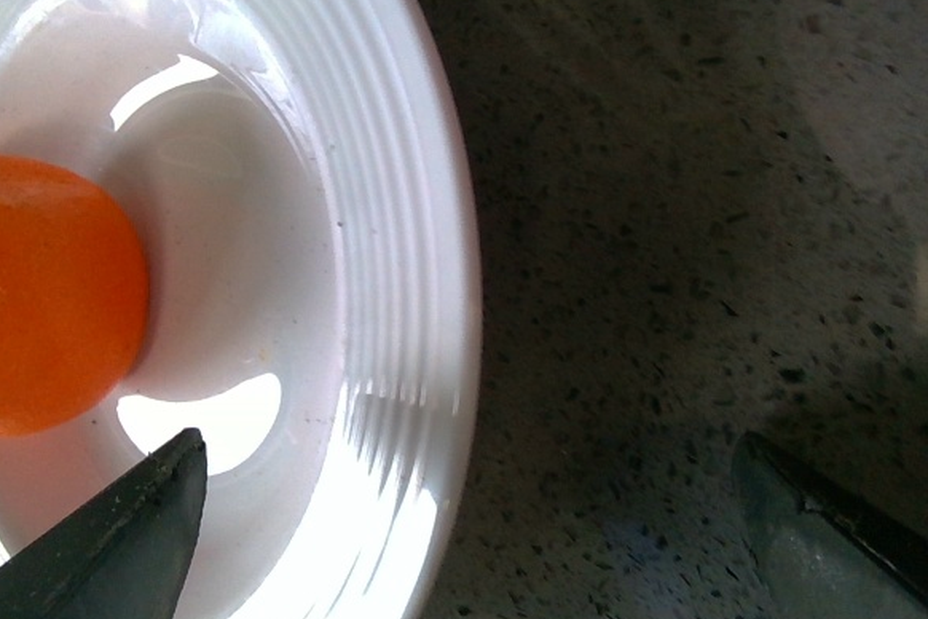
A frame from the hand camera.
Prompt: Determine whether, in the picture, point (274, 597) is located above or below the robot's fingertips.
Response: Below

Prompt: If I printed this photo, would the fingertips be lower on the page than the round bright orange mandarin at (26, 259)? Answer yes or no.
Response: Yes

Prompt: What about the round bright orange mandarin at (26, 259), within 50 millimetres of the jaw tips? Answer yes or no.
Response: No

